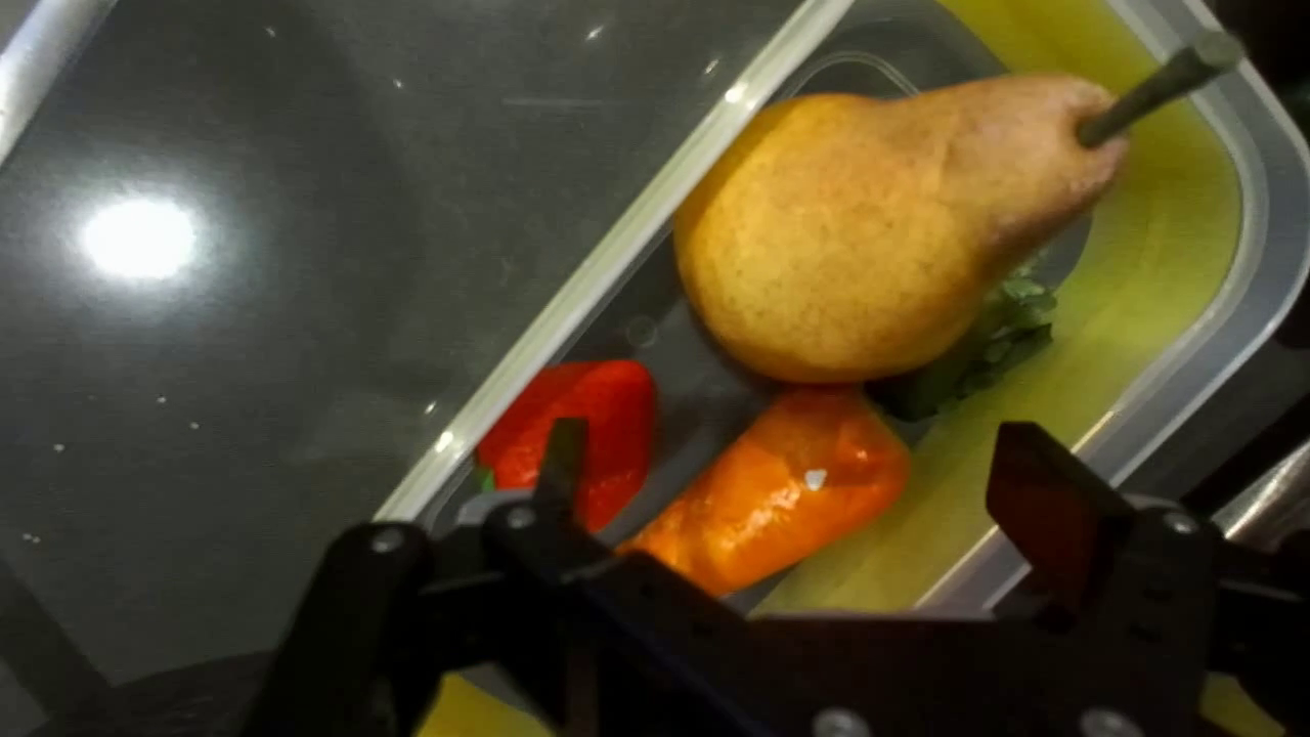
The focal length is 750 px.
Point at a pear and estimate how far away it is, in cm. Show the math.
Location: (849, 224)
Endpoints: (676, 254), (1080, 213)
Apparent size = sqrt((1080 - 676)^2 + (254 - 213)^2) = 406 px
Real size: about 8.2 cm
Depth = focal length * real size / apparent size = 750 * 8.2 / 406 = 15.1 cm
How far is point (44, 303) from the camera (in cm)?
19.7
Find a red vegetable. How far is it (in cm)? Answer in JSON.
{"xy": [621, 430], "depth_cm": 20.0}
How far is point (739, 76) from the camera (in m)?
0.195
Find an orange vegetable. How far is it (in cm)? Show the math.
Location: (782, 491)
Endpoints: (726, 448), (823, 547)
Apparent size = sqrt((823 - 726)^2 + (547 - 448)^2) = 139 px
Real size: about 3.5 cm
Depth = focal length * real size / apparent size = 750 * 3.5 / 139 = 18.9 cm
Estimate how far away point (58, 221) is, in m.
0.192
